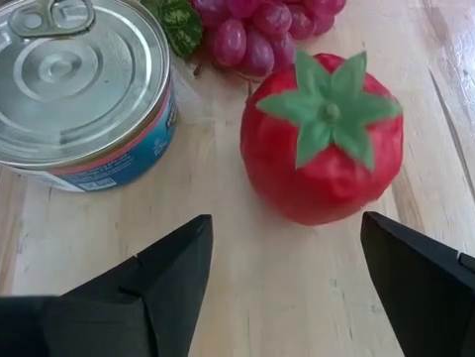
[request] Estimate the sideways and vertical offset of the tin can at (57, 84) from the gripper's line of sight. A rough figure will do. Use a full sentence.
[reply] In the wrist camera view, aligning the jaws with the tin can at (57, 84) takes a move of 4 inches to the left and 2 inches up.
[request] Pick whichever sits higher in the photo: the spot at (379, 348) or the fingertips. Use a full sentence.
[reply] The fingertips are higher in the photo.
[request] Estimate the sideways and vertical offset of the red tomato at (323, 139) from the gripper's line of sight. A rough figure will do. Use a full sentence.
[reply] In the wrist camera view, aligning the jaws with the red tomato at (323, 139) takes a move of 0 inches to the right and 1 inch up.
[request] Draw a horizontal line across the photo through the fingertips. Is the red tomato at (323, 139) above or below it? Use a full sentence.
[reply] The red tomato at (323, 139) appears above the fingertips in the photo.
